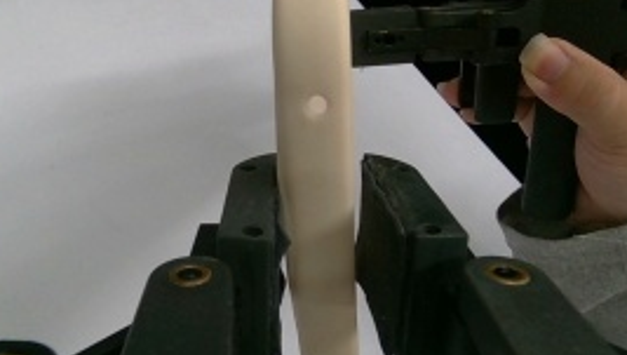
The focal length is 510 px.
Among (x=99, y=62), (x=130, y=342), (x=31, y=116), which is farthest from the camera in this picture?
(x=99, y=62)

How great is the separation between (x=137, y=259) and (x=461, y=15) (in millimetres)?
181

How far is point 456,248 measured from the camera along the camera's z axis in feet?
0.269

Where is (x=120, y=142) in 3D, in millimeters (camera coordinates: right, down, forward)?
(-98, -18, 255)

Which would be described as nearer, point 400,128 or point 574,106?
point 574,106

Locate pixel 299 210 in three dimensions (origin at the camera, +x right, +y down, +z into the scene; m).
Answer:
(-0.003, 0.006, 0.094)

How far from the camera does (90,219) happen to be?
0.219 m

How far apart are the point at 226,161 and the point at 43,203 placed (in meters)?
0.107

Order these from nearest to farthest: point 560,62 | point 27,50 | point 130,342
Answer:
point 130,342 → point 560,62 → point 27,50

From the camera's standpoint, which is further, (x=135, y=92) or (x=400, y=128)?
(x=400, y=128)

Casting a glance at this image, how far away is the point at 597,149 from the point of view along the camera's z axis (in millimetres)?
251

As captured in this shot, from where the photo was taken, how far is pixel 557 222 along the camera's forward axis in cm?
28.2

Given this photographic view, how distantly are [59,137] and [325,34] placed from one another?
19.2cm

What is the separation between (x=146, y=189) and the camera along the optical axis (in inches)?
9.73

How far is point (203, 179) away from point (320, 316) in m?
0.185

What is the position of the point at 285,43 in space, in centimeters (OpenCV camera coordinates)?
(-0.5, -2.3, 8.7)

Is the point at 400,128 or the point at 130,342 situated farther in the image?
the point at 400,128

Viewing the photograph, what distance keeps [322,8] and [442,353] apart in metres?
0.061

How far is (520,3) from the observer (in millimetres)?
232

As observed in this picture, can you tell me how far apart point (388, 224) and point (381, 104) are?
365 mm

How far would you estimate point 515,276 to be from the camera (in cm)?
7.6

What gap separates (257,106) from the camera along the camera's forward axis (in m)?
0.339

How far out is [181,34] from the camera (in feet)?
1.105
